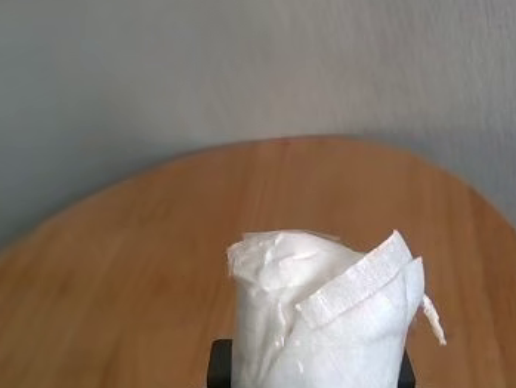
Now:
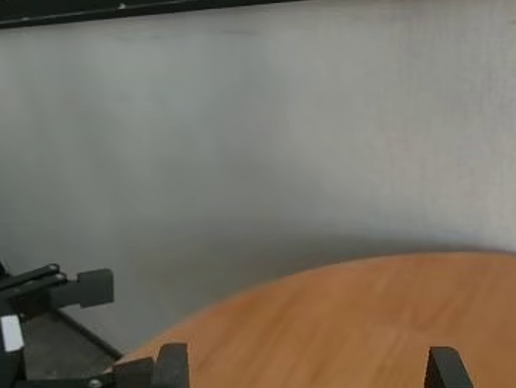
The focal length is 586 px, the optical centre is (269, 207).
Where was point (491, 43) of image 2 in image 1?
out of view
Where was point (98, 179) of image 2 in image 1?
out of view
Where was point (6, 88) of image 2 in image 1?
out of view
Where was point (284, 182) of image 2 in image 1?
[36, 149]
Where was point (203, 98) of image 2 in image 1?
out of view
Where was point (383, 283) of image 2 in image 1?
[117, 202]
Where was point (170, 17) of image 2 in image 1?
out of view
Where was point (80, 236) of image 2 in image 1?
out of view
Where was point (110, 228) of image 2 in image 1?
out of view
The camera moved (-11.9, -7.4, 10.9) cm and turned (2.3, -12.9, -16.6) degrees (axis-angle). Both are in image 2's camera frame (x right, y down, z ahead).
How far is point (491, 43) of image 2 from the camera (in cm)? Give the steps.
In image 1: out of view, so can't triangulate
Depth ≈ 44.3 cm
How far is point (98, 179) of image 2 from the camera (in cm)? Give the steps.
In image 1: out of view, so can't triangulate
Depth ≈ 113.4 cm
